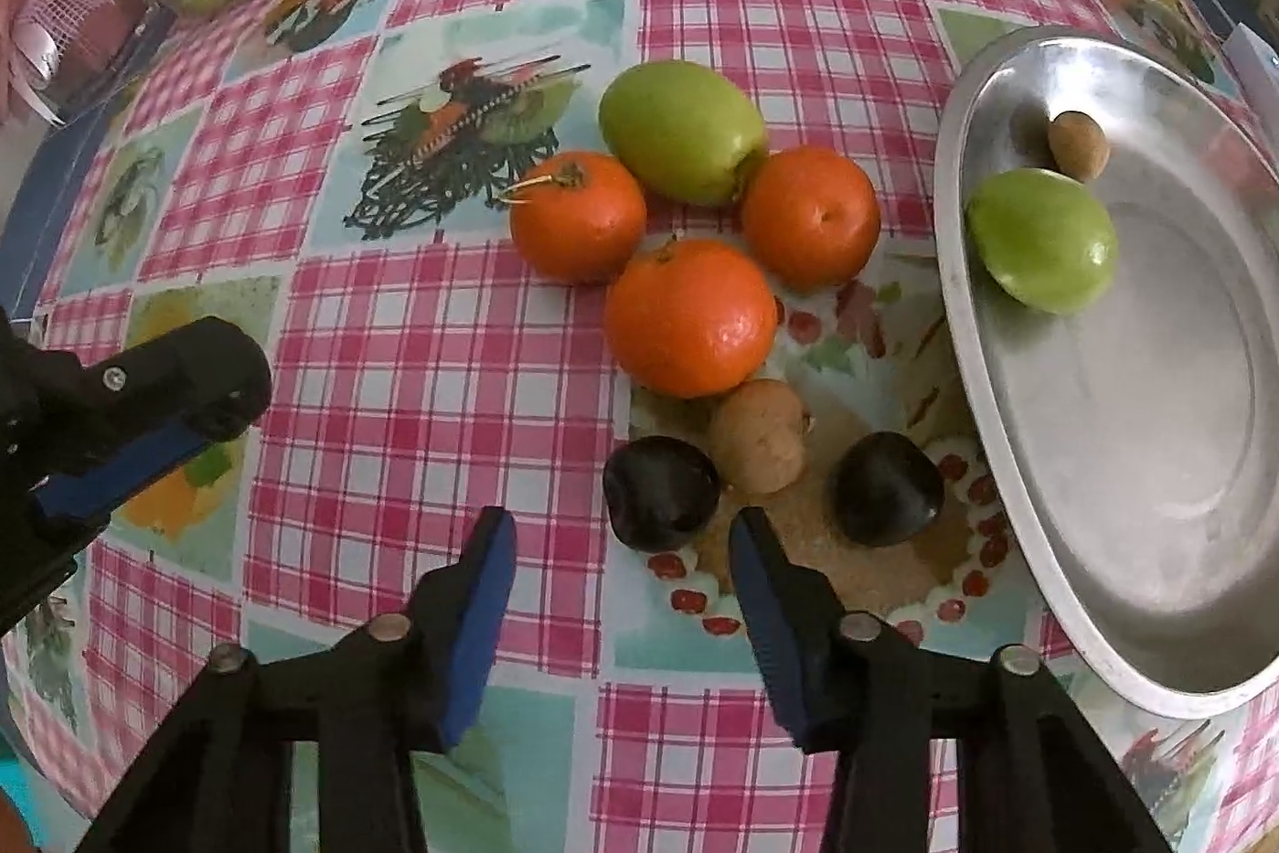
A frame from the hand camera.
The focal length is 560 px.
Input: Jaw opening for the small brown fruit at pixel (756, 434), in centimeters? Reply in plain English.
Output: The width of the small brown fruit at pixel (756, 434) is 2.4 cm.
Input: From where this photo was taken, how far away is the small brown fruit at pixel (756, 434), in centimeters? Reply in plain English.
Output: The camera is separated from the small brown fruit at pixel (756, 434) by 12.0 cm.
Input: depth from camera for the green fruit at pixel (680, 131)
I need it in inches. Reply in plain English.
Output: Measured from the camera, the green fruit at pixel (680, 131) is 5.3 in away.
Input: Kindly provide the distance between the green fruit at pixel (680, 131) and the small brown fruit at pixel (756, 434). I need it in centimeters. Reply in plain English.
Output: The direct distance between the green fruit at pixel (680, 131) and the small brown fruit at pixel (756, 434) works out to 7.8 cm.
